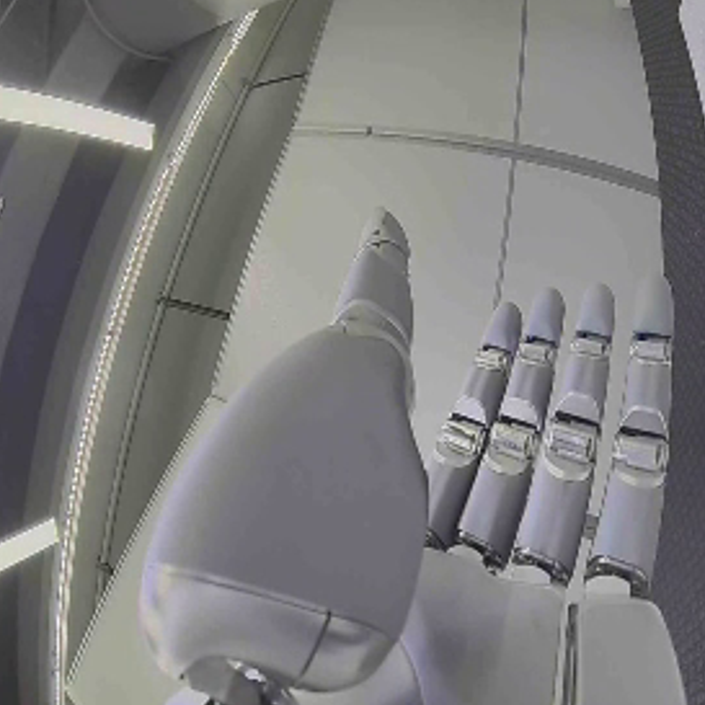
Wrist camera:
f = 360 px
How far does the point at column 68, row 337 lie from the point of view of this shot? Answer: 165.2 cm.
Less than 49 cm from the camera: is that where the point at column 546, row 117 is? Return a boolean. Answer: False
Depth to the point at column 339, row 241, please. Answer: 109.8 cm.
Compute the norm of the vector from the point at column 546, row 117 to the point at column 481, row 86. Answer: 23.1 cm.
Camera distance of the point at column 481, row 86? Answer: 97.9 cm.
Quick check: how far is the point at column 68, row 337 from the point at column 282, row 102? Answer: 165.7 cm.
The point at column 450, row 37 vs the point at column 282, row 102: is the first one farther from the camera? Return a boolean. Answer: False
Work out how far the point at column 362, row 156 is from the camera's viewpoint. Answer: 111.2 cm.
